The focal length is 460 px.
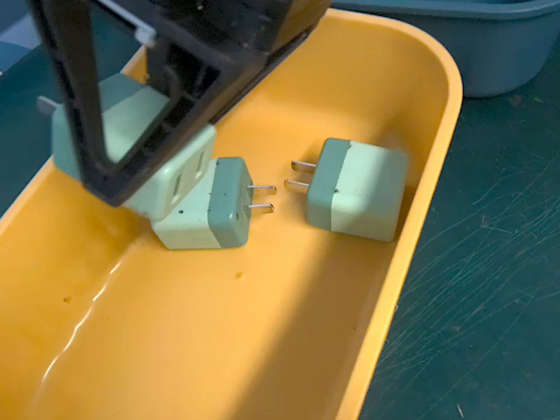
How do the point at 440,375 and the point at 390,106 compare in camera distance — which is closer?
the point at 440,375

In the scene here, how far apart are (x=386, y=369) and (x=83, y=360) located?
0.455 ft

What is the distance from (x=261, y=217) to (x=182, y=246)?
43 mm

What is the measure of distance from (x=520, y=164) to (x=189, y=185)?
0.557ft

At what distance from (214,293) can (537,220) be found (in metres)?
0.161

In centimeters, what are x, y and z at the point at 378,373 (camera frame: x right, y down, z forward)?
(4.2, 6.6, 19.6)

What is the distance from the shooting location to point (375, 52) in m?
0.227

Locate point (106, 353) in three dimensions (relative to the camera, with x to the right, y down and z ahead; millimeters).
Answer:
(-80, 63, 217)

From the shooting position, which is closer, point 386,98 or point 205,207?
point 205,207

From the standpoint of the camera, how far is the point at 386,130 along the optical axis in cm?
24.9

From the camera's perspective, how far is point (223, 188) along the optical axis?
221mm

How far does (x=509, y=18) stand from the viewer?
8.29 inches

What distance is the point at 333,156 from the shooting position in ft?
0.742

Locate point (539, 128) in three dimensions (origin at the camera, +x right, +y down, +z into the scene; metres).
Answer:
(0.142, -0.042, 0.246)

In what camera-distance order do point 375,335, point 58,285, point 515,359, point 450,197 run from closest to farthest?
1. point 375,335
2. point 515,359
3. point 58,285
4. point 450,197

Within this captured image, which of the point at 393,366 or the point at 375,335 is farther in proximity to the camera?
the point at 393,366

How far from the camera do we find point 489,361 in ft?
0.626

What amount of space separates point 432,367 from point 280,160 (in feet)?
0.422

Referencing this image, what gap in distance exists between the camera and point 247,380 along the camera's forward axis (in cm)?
20.0

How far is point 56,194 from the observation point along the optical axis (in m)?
0.203

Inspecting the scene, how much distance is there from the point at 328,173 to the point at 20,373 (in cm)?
15.8

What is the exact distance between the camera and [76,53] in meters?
0.132

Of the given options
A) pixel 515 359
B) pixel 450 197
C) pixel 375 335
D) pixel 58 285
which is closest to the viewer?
pixel 375 335
